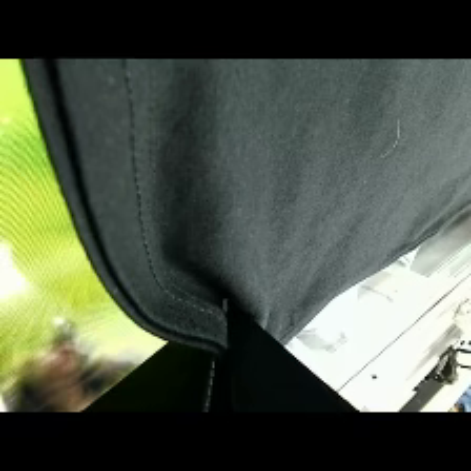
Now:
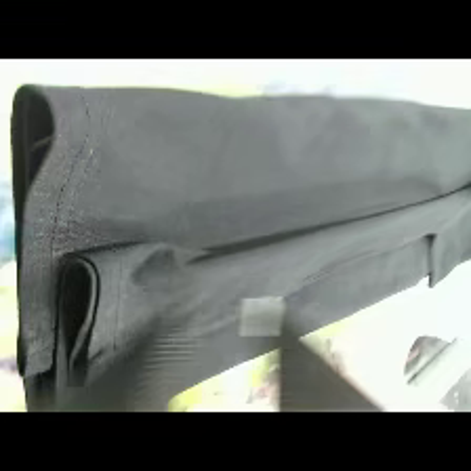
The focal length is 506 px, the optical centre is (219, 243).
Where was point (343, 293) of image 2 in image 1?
out of view
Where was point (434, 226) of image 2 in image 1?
out of view
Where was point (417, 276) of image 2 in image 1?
out of view
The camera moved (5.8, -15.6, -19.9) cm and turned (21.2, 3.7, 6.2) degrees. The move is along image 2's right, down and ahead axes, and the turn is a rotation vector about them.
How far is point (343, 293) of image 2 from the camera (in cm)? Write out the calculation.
Same point in image 1: out of view, so can't triangulate
Estimated depth: about 44.4 cm
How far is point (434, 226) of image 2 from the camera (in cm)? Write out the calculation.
Same point in image 1: out of view, so can't triangulate
Estimated depth: about 51.1 cm
